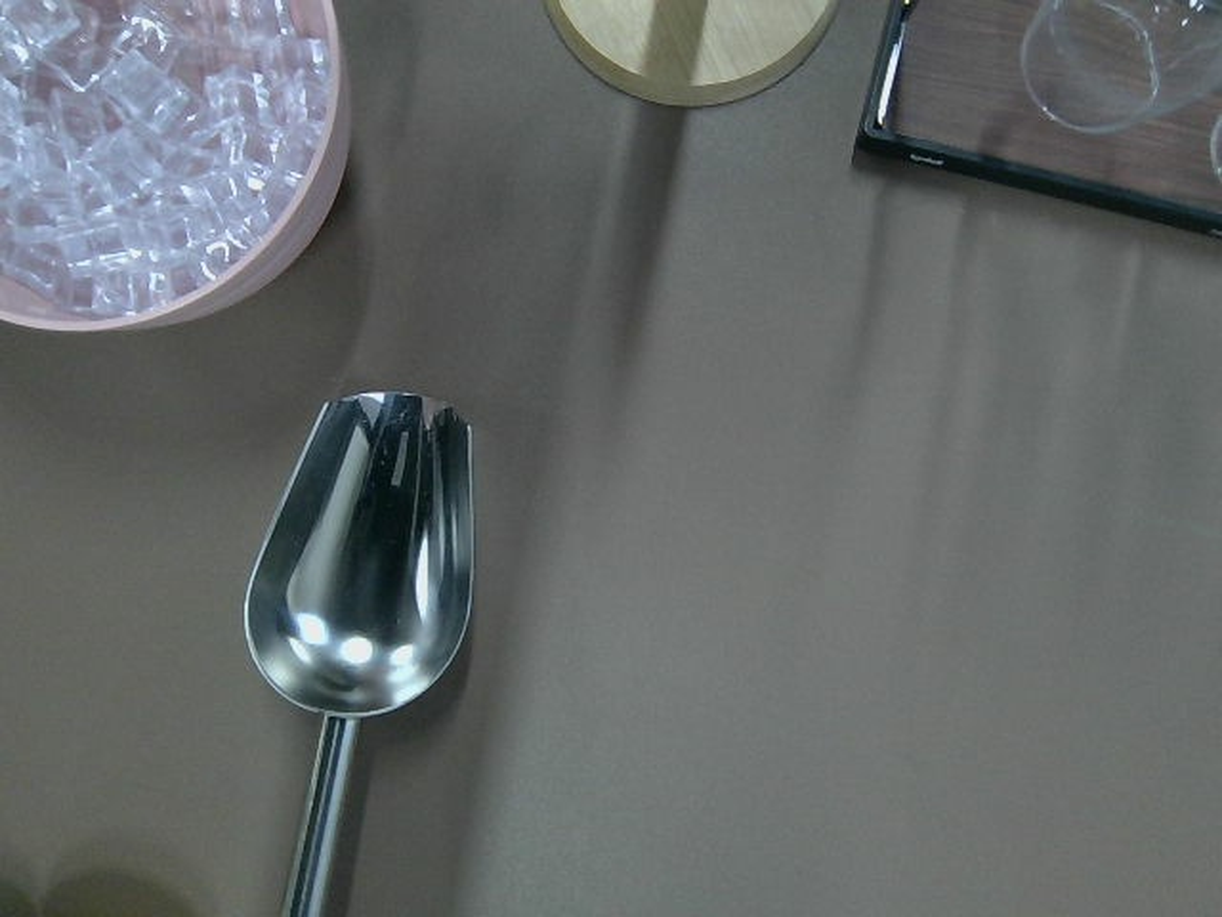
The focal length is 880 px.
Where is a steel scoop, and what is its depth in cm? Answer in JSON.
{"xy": [365, 562], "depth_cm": 39.8}
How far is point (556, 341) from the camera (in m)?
0.430
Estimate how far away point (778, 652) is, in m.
0.422
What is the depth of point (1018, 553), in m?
0.422
